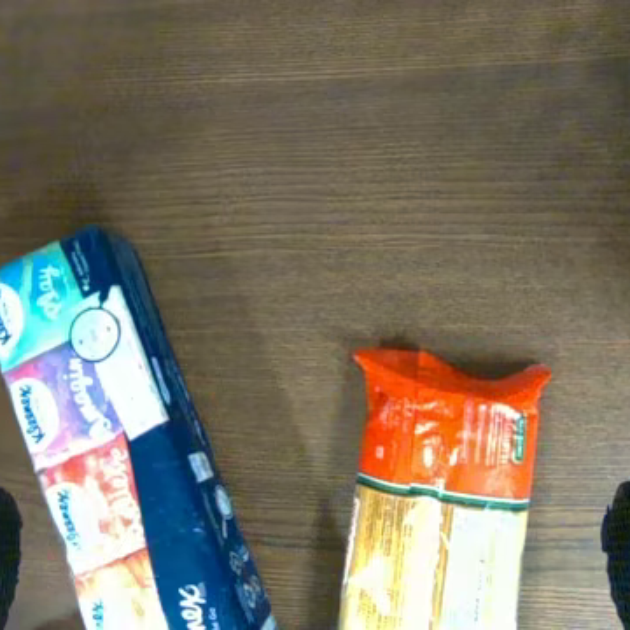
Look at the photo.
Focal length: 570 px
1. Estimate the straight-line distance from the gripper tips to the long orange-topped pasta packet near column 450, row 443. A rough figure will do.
18 centimetres.
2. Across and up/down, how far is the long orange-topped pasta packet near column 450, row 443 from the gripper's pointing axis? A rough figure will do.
Right 6 centimetres, down 10 centimetres.
